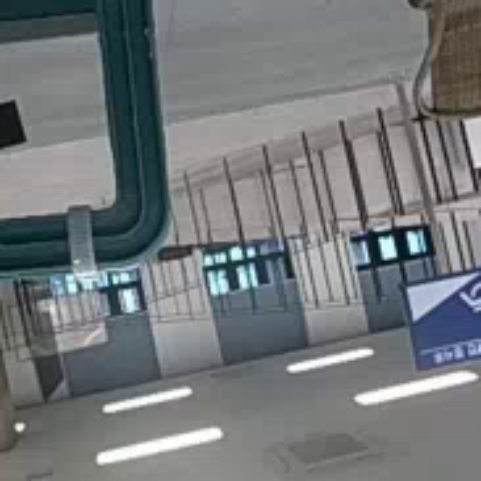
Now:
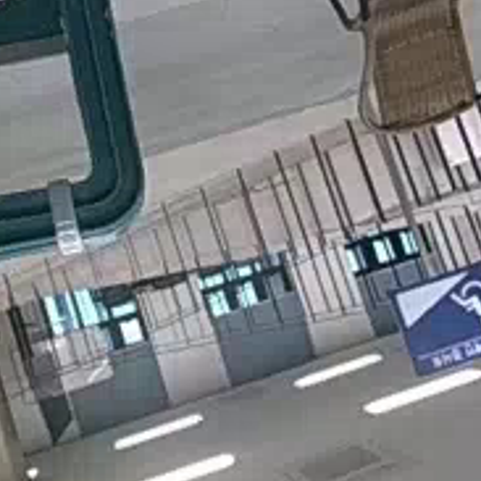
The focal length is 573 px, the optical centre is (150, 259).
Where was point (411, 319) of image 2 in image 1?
[418, 313]
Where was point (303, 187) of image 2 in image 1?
[323, 173]
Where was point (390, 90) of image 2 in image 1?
[446, 74]
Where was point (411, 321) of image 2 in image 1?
[418, 316]
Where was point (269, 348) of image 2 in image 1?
[265, 330]
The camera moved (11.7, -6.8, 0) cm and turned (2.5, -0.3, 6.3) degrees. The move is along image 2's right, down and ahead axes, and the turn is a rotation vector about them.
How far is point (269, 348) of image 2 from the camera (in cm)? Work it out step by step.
Match in image 1: (265, 330)
Lens distortion: small
With the camera's turn undone = (265, 330) rotated by (-2.5, 0.3, -6.3) degrees = (277, 342)
Shift in x = 277 - 269 = 8 px, too small to triangulate
Estimated depth ≈ 765.7 cm
